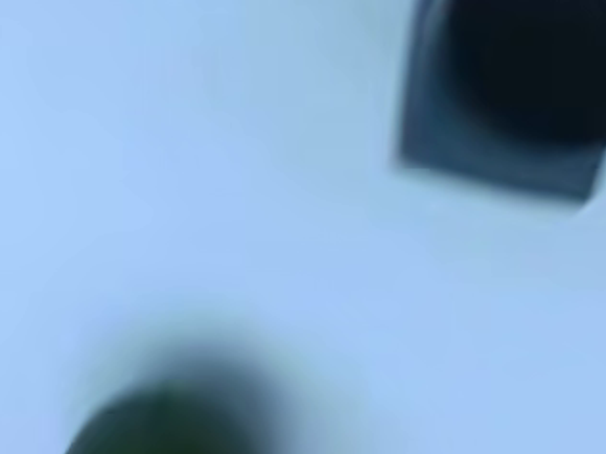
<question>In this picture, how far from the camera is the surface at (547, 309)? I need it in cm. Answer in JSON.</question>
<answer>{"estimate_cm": 31.1}</answer>
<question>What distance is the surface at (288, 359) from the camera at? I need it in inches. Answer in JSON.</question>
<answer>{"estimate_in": 12.5}</answer>
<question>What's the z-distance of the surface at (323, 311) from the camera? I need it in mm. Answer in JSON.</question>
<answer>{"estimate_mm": 314}</answer>
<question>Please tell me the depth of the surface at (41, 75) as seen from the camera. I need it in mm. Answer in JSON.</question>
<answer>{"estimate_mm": 301}</answer>
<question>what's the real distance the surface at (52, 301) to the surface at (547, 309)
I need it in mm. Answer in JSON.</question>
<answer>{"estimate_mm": 133}</answer>
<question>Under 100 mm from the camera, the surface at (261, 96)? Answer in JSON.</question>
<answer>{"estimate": false}</answer>
